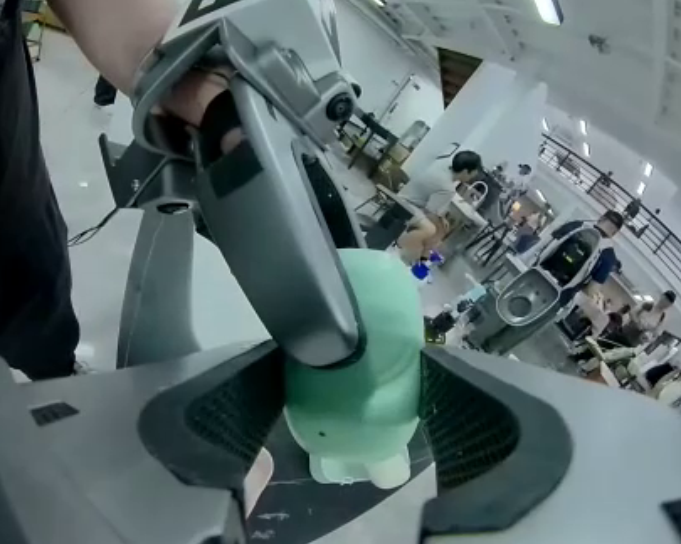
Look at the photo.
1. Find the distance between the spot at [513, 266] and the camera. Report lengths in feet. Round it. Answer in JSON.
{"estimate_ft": 7}
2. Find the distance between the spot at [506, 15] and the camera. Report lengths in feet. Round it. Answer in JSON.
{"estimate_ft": 5}
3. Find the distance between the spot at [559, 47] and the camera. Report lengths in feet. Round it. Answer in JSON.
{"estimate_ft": 5}
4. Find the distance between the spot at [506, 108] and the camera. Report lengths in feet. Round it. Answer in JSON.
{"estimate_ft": 7}
